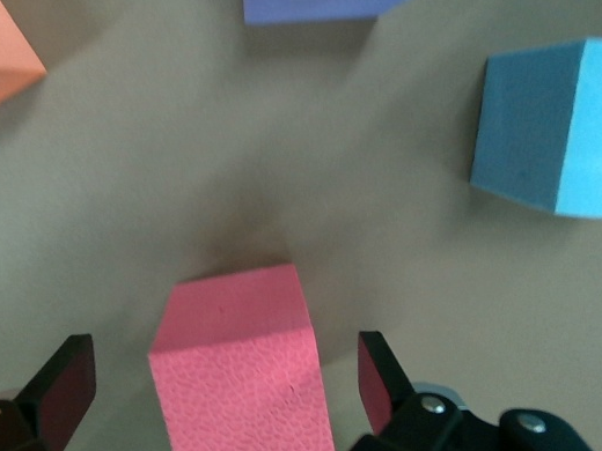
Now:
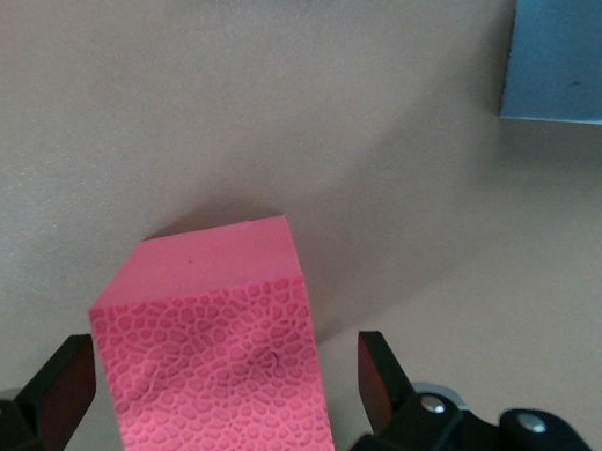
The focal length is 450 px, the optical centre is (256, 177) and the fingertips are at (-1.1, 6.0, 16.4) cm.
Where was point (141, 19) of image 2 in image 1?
[176, 105]
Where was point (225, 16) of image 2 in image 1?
[245, 103]
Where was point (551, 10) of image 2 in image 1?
[506, 110]
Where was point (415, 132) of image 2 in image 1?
[401, 196]
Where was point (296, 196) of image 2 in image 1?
[304, 247]
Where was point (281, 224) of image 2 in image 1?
[292, 275]
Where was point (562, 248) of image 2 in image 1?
[521, 287]
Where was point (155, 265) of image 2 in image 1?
[194, 311]
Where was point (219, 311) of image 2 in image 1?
[248, 355]
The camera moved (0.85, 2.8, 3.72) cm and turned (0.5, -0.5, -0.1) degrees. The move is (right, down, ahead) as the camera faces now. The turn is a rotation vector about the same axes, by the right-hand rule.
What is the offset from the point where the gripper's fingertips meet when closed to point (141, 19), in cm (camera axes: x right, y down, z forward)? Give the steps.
In image 1: (176, 105)
Lens distortion: small
Without the rotation = (176, 105) rotated by (-0.5, 0.5, 0.1) degrees = (180, 109)
Shift in y = 109 − 19 = 90 px
Pixels from centre = 109 − 177 = -68 px
Depth = (focal length × move down − pixels from centre × move ahead) / shift = (450 × 2.8 − (-68) × 3.72) / 90 = (1260 − (-252.96)) / 90 = 1512.96 / 90 = 16.8 cm
Right of the camera = (x − centre x) × depth / focal length = (141 − 256) × 16.8 / 450 = -4.3 cm
Down from the camera = (y − centre y) × depth / focal length = (19 − 177) × 16.8 / 450 = -5.9 cm
Offset = (right, down, depth) − fingertips = (-4.3, -5.9, 16.8) − (-1.1, 6.0, 16.4) = (-3.2, -11.9, 0.4) cm
Would the fingertips close on that exact spot? no
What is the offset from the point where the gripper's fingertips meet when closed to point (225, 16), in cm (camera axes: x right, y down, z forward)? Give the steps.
In image 1: (245, 103)
Lens distortion: small
Without the rotation = (245, 103) rotated by (-0.5, 0.5, 0.1) degrees = (249, 107)
Shift in y = 107 − 16 = 91 px
Pixels from centre = 107 − 177 = -70 px
Depth = (focal length × move down − pixels from centre × move ahead) / shift = (450 × 2.8 − (-70) × 3.72) / 91 = (1260 − (-260.4)) / 91 = 1520.4 / 91 = 16.7 cm
Right of the camera = (x − centre x) × depth / focal length = (225 − 256) × 16.7 / 450 = -1.2 cm
Down from the camera = (y − centre y) × depth / focal length = (16 − 177) × 16.7 / 450 = -6.0 cm
Offset = (right, down, depth) − fingertips = (-1.2, -6.0, 16.7) − (-1.1, 6.0, 16.4) = (-0.1, -12.0, 0.3) cm
Would the fingertips close on that exact spot? no
